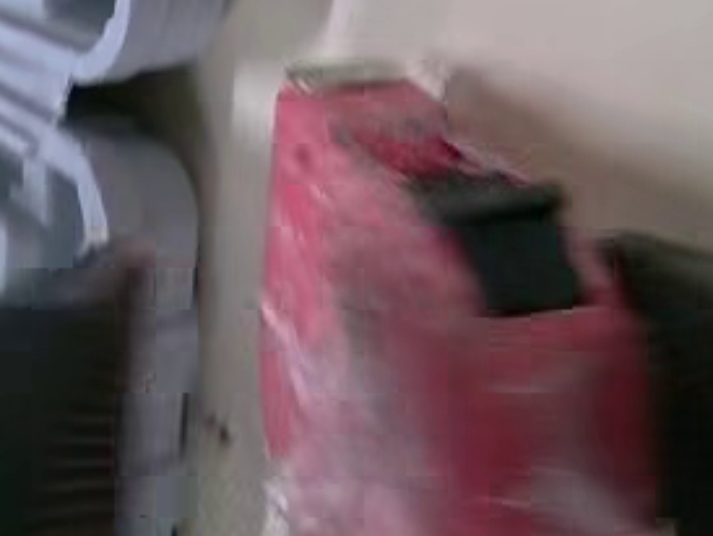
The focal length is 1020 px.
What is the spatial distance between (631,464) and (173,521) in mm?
105

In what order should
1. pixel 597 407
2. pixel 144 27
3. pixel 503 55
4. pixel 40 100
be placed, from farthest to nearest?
pixel 40 100
pixel 144 27
pixel 503 55
pixel 597 407

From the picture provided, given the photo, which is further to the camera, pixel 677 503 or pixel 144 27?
pixel 144 27

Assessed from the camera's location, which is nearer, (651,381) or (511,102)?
(651,381)

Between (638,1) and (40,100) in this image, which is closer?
(638,1)

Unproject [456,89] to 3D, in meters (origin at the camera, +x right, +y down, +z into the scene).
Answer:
(0.012, -0.021, 0.121)

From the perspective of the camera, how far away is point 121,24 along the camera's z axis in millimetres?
139

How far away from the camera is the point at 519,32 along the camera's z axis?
0.371ft

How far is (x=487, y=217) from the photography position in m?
0.093

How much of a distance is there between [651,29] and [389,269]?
0.035 m

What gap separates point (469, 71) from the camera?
119 mm

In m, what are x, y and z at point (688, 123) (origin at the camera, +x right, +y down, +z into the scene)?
(0.032, -0.014, 0.100)

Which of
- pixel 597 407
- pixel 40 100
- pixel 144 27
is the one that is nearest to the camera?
pixel 597 407

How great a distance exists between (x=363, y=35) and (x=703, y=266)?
0.055 m

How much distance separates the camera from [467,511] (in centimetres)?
9.2

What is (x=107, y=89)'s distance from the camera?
0.576 ft

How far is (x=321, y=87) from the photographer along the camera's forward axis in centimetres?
12.4

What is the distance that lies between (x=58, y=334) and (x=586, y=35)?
0.202ft

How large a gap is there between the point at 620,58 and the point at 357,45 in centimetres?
3.8

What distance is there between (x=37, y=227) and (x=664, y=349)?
126mm

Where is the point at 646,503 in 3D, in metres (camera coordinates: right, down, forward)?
(0.026, 0.021, 0.095)

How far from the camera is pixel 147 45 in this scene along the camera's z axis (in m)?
0.142

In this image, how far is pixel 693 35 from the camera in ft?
0.321
